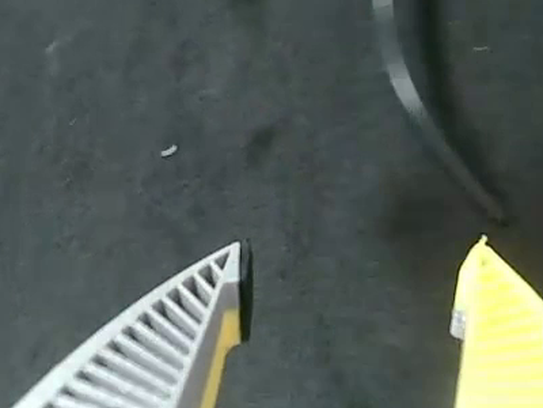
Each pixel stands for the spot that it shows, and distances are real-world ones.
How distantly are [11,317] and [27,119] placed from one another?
2.55 inches

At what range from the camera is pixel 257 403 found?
0.17m

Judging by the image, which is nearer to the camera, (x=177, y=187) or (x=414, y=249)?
(x=414, y=249)

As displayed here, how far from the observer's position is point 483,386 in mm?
96

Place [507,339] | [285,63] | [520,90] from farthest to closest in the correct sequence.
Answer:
1. [285,63]
2. [520,90]
3. [507,339]

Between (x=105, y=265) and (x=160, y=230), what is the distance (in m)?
0.02

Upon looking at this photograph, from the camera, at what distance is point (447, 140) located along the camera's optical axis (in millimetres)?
153

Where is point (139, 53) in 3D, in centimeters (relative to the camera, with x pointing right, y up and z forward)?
(-4.1, 4.7, 19.0)

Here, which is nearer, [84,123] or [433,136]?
[433,136]

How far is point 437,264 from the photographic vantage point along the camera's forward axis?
0.499 feet

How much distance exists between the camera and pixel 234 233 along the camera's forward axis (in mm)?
174

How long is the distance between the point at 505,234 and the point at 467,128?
2.7 cm

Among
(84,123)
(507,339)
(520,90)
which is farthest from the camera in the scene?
(84,123)

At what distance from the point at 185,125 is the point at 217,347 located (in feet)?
0.29

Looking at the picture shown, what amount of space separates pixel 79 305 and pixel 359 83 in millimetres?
108

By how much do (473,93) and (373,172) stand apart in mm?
31

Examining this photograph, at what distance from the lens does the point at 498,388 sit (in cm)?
9.5

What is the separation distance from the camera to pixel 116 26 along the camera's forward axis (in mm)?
194

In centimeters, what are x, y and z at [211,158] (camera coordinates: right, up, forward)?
(-1.7, 1.3, 17.8)

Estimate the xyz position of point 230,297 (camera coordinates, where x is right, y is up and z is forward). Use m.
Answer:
(-0.008, -0.017, 0.114)

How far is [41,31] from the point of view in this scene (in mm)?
206

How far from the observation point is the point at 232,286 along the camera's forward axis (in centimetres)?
11.4

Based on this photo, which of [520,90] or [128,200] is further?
[128,200]
